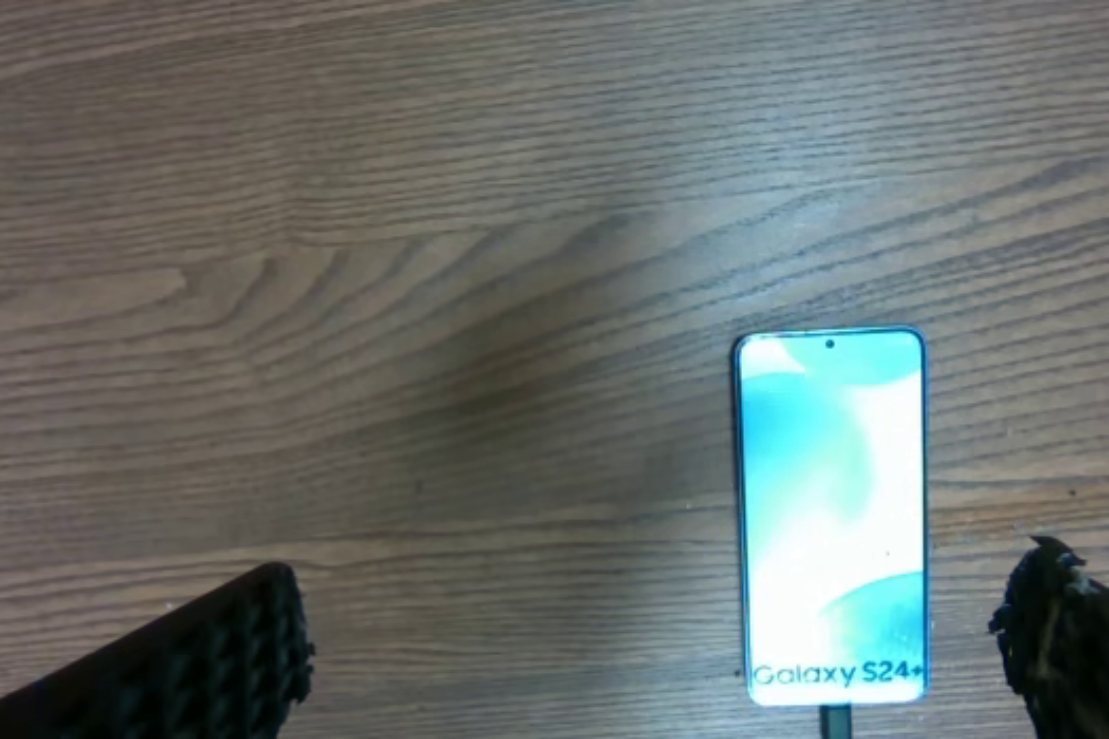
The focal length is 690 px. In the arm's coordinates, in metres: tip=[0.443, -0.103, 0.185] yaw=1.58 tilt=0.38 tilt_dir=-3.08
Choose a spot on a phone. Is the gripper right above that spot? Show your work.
Phone: at (831, 383)
Going straight down, the gripper lands at: (644, 405)
Gap right in the image: about 0.074 m
Gap up in the image: about 0.011 m
Image right, in the arm's axes = (cos(yaw), sin(yaw)) = (cos(1.58), sin(1.58)) = (-0.009, 1.000)
Image up, in the arm's axes = (-sin(yaw), cos(yaw)) = (-1.000, -0.009)
Move = gap right * image right + gap up * image up = 0.074 * (-0.009, 1.000) + 0.011 * (-1.000, -0.009) = (-0.012, 0.074) m
Target = tip + move = (0.443, -0.103) + (-0.012, 0.074) = (0.431, -0.029) m
Distance to move = sqrt((-0.012)^2 + 0.074^2) = 0.075 m
Lined up (within 0.02 m)? 0.075 >= 0.02, so no
